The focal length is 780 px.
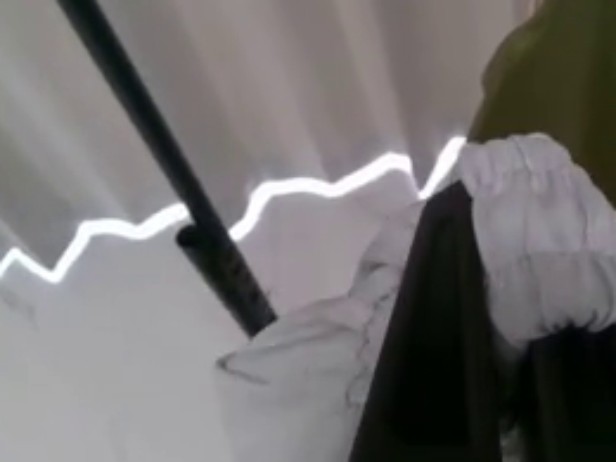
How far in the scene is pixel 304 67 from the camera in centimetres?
139.2

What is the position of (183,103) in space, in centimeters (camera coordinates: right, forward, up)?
(-21.9, 143.9, 23.3)

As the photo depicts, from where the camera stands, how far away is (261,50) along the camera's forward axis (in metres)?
1.36

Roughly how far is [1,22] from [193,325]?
63.8 cm

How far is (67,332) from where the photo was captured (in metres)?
1.63

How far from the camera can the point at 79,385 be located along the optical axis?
5.073 ft

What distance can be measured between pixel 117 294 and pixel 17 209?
0.26m

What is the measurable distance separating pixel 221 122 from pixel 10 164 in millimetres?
411

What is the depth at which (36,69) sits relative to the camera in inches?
54.22

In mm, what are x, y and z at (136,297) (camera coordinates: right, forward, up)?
(-341, 1634, -136)

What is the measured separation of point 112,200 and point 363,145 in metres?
0.53

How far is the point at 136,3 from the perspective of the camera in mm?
1276

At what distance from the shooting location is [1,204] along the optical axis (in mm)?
1611

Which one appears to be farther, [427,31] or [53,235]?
[53,235]

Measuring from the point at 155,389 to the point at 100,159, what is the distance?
1.496ft

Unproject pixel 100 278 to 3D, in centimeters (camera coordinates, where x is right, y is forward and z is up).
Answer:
(-42.5, 168.8, -10.0)

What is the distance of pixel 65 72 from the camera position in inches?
54.30

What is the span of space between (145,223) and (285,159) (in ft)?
1.15

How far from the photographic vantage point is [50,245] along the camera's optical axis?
67.59 inches
